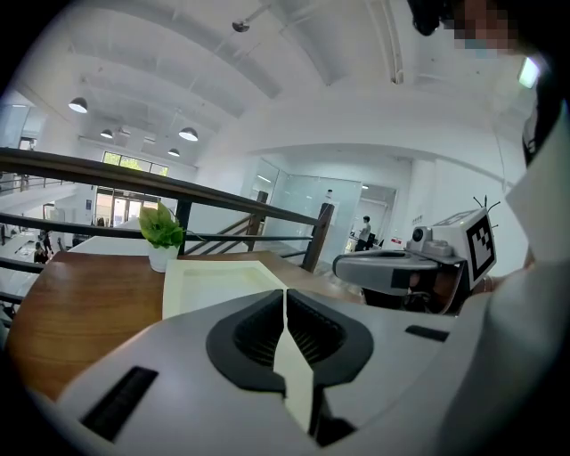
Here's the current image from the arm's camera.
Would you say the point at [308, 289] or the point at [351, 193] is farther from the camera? the point at [351, 193]
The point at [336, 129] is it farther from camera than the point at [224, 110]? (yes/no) no
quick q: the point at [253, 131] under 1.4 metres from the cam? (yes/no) no
